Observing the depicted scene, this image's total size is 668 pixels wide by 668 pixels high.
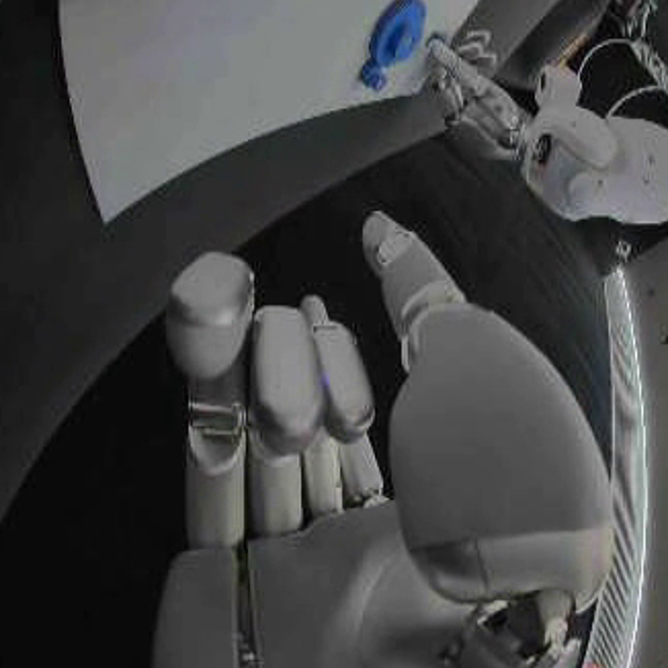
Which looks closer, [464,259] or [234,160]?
[234,160]

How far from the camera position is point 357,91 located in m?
0.236

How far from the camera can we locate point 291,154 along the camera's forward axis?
26.0 centimetres

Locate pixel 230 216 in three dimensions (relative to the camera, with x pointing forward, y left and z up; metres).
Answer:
(0.258, 0.104, 0.092)

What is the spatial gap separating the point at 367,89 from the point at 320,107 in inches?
2.59

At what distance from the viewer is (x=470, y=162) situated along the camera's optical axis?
1.228 m

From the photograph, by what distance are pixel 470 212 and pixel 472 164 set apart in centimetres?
30.9

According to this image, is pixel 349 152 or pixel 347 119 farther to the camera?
pixel 349 152

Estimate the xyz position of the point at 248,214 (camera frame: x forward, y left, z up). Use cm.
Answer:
(28.1, 9.2, 10.1)

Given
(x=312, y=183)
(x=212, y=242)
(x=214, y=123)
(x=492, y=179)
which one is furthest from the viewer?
(x=492, y=179)

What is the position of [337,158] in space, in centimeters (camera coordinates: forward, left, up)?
(34.1, 0.1, 18.5)

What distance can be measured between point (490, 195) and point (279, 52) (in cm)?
145.3

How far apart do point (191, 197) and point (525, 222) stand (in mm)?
1743

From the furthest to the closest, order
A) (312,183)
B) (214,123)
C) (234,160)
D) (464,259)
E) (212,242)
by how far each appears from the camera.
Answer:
(464,259) → (312,183) → (212,242) → (234,160) → (214,123)

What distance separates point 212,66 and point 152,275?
15.2cm

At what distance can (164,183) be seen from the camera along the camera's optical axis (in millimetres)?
165

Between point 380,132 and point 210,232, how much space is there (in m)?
0.275

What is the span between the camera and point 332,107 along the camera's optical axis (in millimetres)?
232

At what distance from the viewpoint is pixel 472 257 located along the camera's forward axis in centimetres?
104.5

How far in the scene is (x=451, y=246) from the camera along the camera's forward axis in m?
1.006

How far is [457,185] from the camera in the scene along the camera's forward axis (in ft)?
3.720

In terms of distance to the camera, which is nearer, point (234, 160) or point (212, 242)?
point (234, 160)

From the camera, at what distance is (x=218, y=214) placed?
0.786 feet
